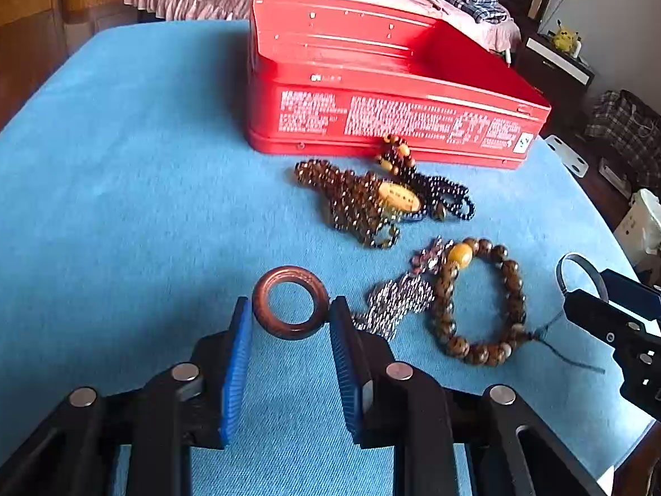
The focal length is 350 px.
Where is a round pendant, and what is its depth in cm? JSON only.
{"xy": [395, 196], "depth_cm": 20.0}
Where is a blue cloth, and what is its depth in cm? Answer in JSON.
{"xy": [108, 233], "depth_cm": 16.6}
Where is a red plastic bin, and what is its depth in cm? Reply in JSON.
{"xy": [342, 74], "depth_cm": 18.6}
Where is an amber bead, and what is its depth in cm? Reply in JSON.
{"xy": [458, 345], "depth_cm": 13.6}
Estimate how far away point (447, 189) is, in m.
0.21
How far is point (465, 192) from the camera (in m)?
0.21
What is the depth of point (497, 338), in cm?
14.8
